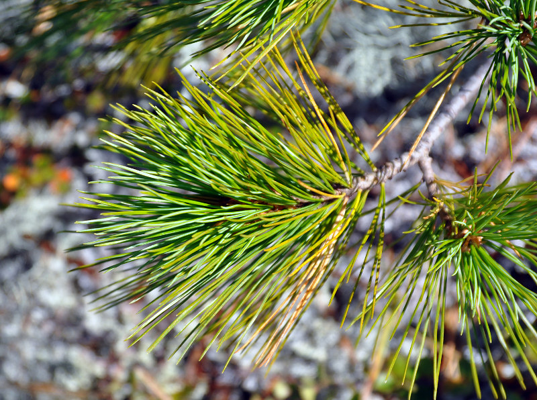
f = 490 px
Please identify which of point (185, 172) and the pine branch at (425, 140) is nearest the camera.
point (185, 172)

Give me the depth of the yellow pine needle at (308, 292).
approximately 7.2 inches

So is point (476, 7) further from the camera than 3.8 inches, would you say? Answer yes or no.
yes

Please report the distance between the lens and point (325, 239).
approximately 6.9 inches

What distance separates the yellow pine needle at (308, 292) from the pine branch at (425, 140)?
approximately 3.1 inches

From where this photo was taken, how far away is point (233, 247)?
approximately 6.4 inches

